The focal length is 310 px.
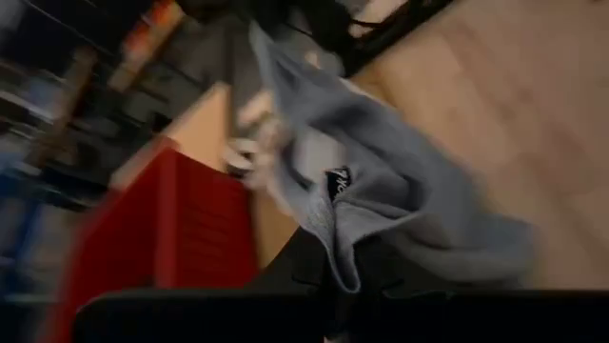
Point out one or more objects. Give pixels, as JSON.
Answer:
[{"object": "neck label", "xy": [338, 181]}]

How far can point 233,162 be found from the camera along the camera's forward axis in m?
0.809

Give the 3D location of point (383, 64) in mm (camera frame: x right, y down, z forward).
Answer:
(168, -240, 669)

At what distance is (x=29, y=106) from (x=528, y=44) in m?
4.038

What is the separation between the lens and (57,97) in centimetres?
305.4

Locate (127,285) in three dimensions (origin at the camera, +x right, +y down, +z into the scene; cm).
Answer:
(-45.0, 27.7, 76.3)

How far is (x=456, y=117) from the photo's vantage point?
1.693 feet

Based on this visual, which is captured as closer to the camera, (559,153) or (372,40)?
(559,153)

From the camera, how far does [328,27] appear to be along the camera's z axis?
0.617 meters

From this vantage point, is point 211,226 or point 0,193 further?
point 0,193

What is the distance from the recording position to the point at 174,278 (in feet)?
1.454

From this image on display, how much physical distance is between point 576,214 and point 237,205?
22.82 inches

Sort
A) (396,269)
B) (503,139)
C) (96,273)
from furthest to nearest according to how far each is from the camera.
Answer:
(96,273) → (503,139) → (396,269)

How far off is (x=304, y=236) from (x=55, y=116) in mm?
3794

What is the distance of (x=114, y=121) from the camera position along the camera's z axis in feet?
10.447

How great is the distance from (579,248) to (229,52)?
10.998ft

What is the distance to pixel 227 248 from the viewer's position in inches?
22.88

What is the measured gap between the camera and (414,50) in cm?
62.8
